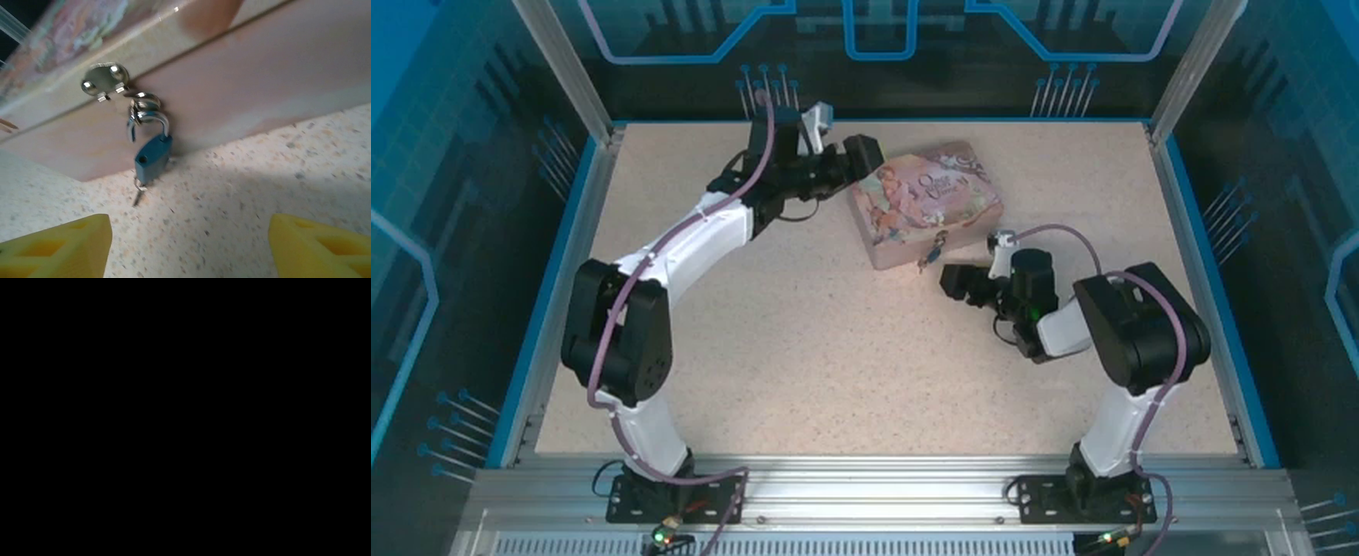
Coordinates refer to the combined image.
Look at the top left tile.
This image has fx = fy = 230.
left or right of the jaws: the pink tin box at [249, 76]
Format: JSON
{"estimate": "right"}
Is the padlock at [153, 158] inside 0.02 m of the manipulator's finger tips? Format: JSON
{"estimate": false}
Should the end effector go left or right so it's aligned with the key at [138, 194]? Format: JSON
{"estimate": "left"}
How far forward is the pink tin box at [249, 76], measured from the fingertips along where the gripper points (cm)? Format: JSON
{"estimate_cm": 3.1}
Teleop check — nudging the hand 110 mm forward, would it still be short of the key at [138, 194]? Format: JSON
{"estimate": false}
